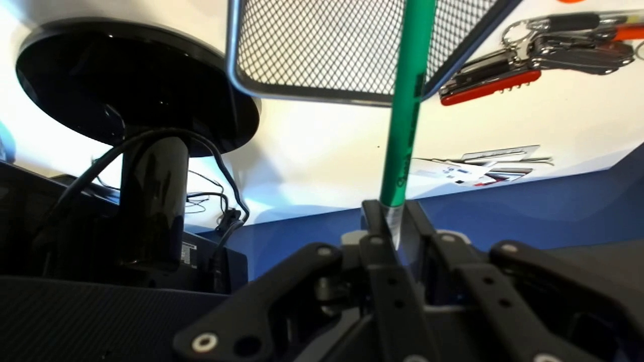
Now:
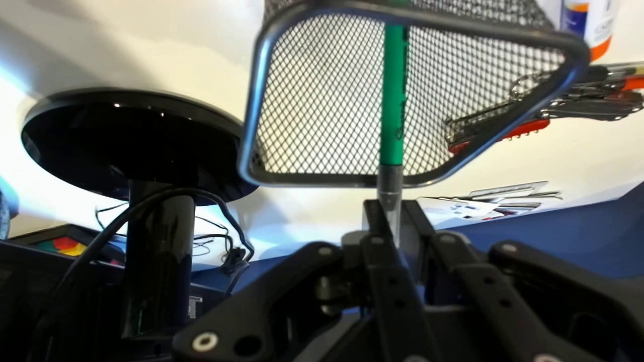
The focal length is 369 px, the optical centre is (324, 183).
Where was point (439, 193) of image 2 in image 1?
[432, 155]
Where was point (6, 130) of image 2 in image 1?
[4, 65]
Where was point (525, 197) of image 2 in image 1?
[517, 162]
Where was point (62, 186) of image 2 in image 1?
[59, 131]
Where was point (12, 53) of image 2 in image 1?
out of view
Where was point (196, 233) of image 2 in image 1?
[191, 189]
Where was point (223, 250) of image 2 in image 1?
[218, 211]
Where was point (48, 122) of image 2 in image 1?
[40, 52]
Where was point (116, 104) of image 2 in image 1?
[110, 35]
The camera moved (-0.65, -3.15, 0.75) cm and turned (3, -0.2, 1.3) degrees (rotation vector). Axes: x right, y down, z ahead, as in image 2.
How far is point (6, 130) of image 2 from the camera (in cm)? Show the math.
Match in image 1: (4, 65)
Lens distortion: small
Without the rotation = (4, 65) rotated by (-3, 0.2, -1.3) degrees = (9, 93)
Shift in y = 93 - 130 = -37 px
Pixels from centre = 93 - 183 = -90 px
Depth = (focal length · move down - pixels from centre · move ahead) / shift = (369 · (-3.15) - (-90) · 0.75) / (-37) = (-1162.35 - (-67.5)) / (-37) = -1094.85 / (-37) = 29.6 cm
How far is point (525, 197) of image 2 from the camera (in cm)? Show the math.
Match in image 1: (517, 162)
Lens distortion: small
Without the rotation = (517, 162) rotated by (-3, 0.2, -1.3) degrees = (518, 177)
Shift in y = 177 - 197 = -20 px
Pixels from centre = 177 - 183 = -6 px
Depth = (focal length · move down - pixels from centre · move ahead) / shift = (369 · (-3.15) - (-6) · 0.75) / (-20) = (-1162.35 - (-4.5)) / (-20) = -1157.85 / (-20) = 57.9 cm
